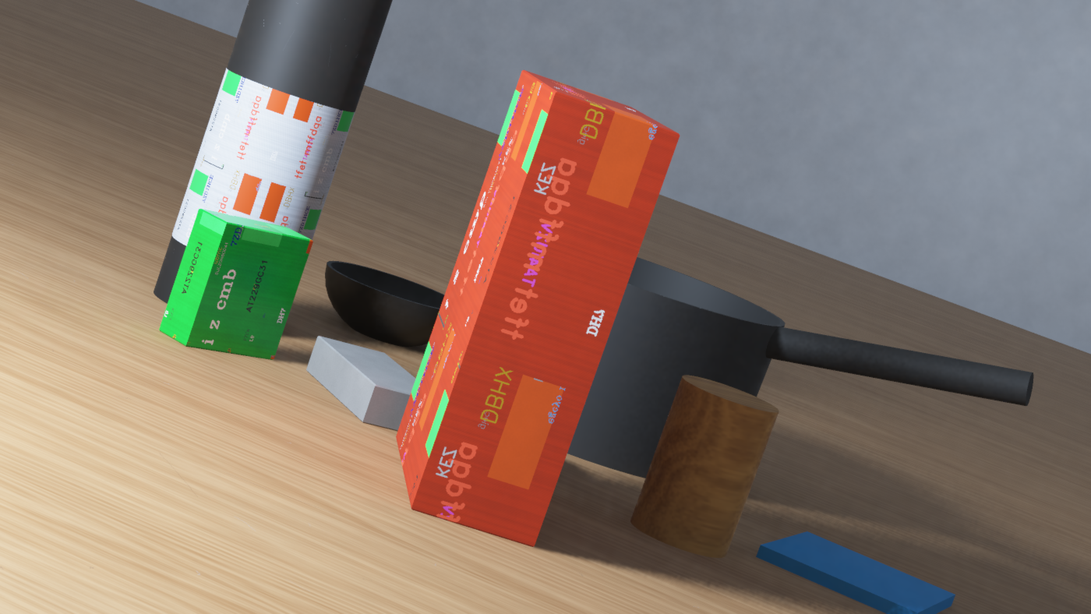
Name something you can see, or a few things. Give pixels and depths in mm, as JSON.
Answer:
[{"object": "cylinder", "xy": [704, 467], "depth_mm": 1285}, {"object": "box", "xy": [362, 381], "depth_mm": 1344}]

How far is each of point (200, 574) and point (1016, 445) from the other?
5.021ft

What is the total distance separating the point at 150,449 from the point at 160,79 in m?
2.025

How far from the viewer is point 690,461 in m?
1.286

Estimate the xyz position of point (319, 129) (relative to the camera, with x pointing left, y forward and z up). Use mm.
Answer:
(145, 1471, 114)

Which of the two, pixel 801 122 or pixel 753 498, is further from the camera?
pixel 801 122

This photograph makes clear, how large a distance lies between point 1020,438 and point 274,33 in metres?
1.199

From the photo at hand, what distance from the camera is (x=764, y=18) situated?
4.219 m

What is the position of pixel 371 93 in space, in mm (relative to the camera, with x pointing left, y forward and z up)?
(324, 4269, 396)

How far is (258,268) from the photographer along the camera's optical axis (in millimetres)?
1389

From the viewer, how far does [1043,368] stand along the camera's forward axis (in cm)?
339.3

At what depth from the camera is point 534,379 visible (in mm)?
1158

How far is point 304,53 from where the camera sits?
145.4 centimetres

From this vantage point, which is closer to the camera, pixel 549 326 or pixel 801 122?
pixel 549 326

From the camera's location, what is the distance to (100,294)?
1438 millimetres

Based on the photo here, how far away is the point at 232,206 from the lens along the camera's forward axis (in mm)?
1468

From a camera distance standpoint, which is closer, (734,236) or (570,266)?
(570,266)

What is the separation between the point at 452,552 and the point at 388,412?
241mm
